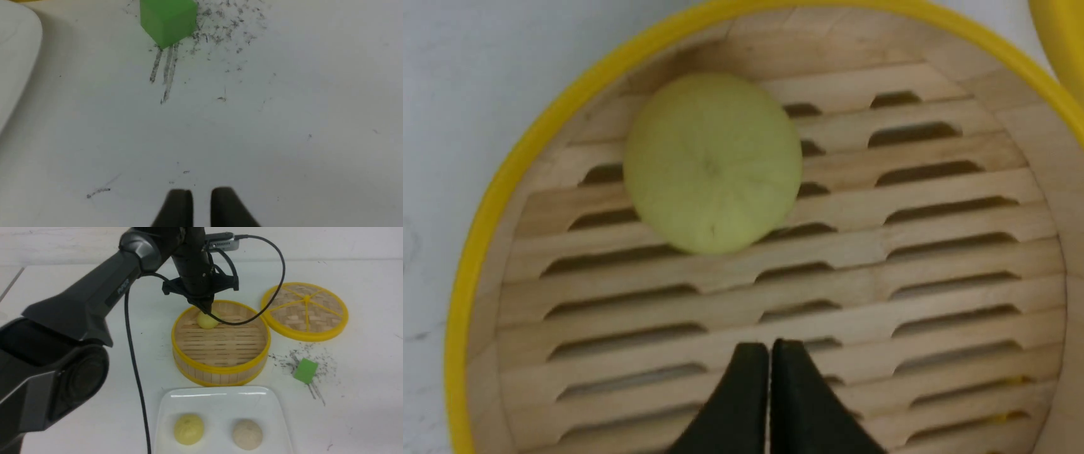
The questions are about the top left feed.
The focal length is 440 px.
**Question:** What distance separates the green block at x=168, y=13 from the surface at x=117, y=52?
**Answer:** Approximately 5.5 centimetres.

**Question:** What distance separates the surface at x=369, y=97 from the surface at x=302, y=206?
**Answer:** Approximately 11.4 centimetres.

**Question:** What distance separates the surface at x=282, y=225 from the surface at x=13, y=202?
**Answer:** Approximately 18.0 centimetres.

